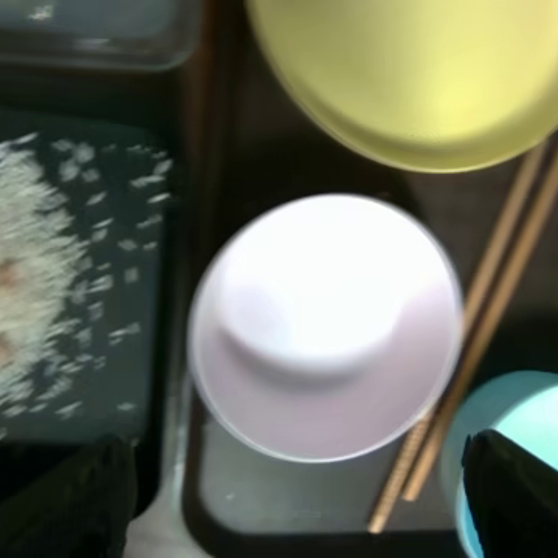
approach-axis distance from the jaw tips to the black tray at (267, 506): 4.9 inches
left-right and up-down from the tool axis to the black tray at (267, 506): left: 0.6 inches; down: 6.4 inches
